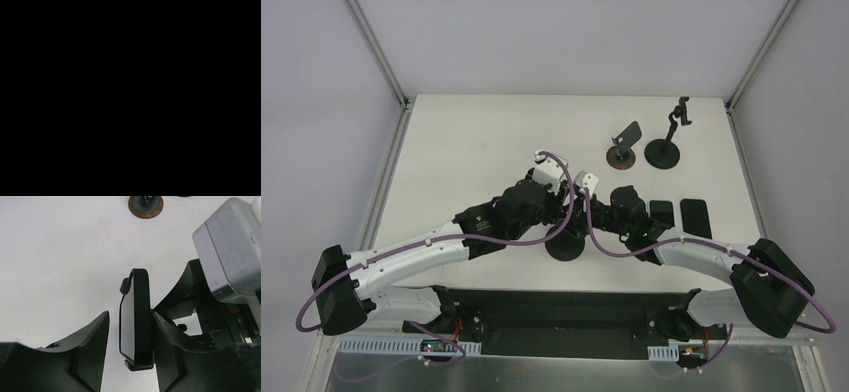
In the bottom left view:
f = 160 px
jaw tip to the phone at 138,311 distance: 0.02 meters
